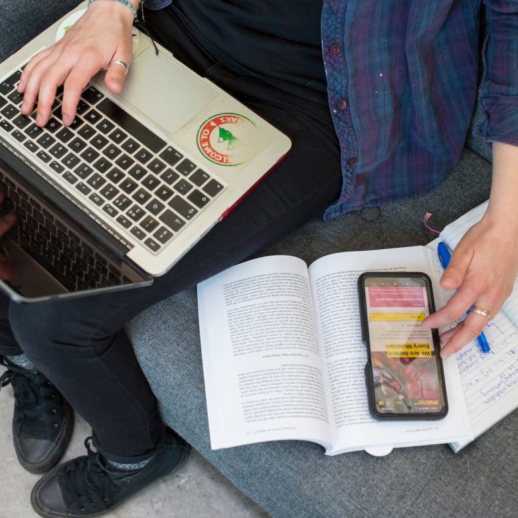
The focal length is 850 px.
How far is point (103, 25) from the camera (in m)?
0.958
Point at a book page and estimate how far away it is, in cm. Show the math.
Location: (354, 354)
Endpoints: (345, 252), (394, 445)
Span in the image = √((394 − 345)² + (445 − 252)²) = 199 px
True span ≈ 22.2 cm
Depth = focal length × true span / span in the image = 850 × 22.2 / 199 = 94.8 cm
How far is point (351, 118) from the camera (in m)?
0.956
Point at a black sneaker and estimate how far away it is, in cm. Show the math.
Location: (102, 481)
Endpoints: (32, 504), (190, 449)
Span in the image = √((190 − 32)² + (504 − 449)²) = 167 px
True span ≈ 22.5 cm
Depth = focal length × true span / span in the image = 850 × 22.5 / 167 = 114.5 cm
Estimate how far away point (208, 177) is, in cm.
90.5
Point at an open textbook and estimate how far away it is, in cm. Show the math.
Location: (305, 356)
Endpoints: (200, 314), (469, 422)
Span in the image = √((469 − 200)² + (422 − 314)²) = 290 px
True span ≈ 32.0 cm
Depth = focal length × true span / span in the image = 850 × 32.0 / 290 = 93.8 cm
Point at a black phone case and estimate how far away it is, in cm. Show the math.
Location: (367, 345)
Endpoints: (384, 271), (408, 419)
Span in the image = √((408 − 384)² + (419 − 271)²) = 150 px
True span ≈ 16.1 cm
Depth = focal length × true span / span in the image = 850 × 16.1 / 150 = 91.2 cm
